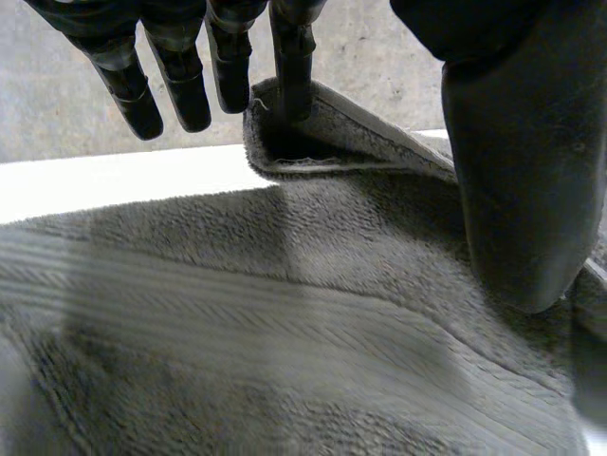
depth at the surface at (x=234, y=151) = 0.605m
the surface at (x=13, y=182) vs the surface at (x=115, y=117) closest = the surface at (x=13, y=182)
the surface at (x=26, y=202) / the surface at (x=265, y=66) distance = 0.399m
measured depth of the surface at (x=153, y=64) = 0.563m
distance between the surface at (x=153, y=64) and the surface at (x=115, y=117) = 0.102m
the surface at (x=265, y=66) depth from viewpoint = 0.615m
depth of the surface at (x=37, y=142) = 0.560m
